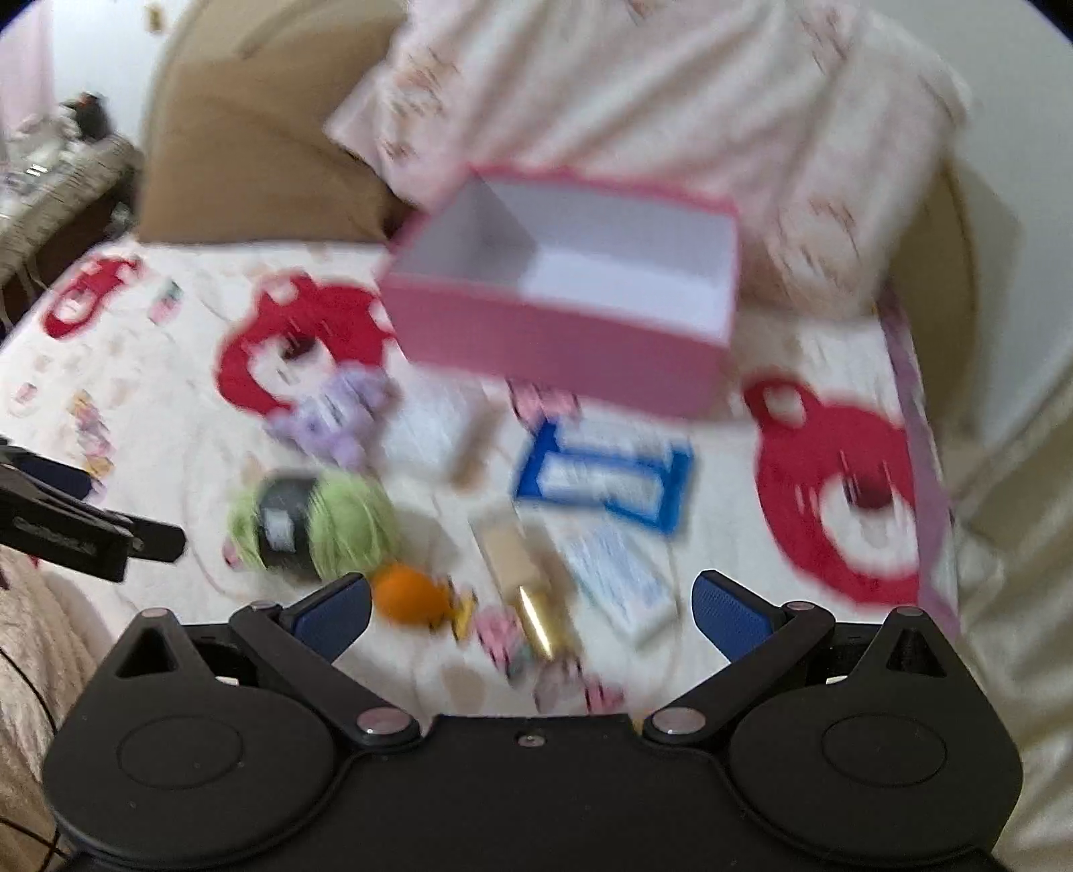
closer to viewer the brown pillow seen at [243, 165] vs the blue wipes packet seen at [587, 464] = blue wipes packet
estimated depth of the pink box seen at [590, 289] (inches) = 20.1
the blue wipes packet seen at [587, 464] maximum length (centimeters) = 12.4
